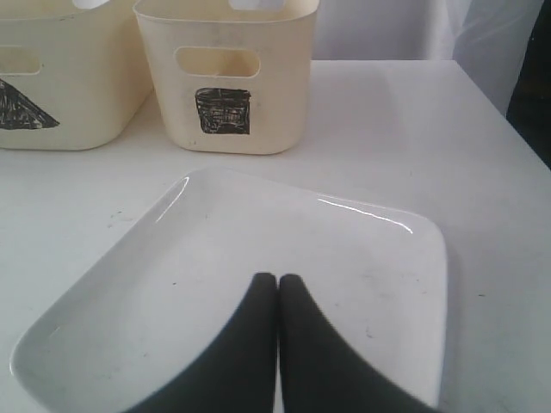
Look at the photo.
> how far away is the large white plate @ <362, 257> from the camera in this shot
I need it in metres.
0.345 m
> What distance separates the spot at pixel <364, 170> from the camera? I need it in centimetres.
45.1 cm
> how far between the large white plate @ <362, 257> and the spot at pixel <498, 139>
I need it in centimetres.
27.6 cm
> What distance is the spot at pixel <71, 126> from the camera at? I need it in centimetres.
45.7 cm
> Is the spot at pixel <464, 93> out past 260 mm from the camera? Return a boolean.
true
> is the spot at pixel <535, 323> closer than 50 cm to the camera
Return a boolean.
true
